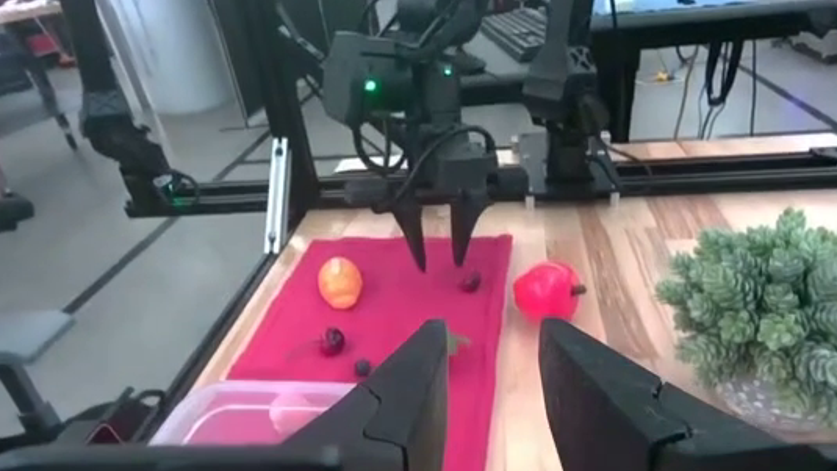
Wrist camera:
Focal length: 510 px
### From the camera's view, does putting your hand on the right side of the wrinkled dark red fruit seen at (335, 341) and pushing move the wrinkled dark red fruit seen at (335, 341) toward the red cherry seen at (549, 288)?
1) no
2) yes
1

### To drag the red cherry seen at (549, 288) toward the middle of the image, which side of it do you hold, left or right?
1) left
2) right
1

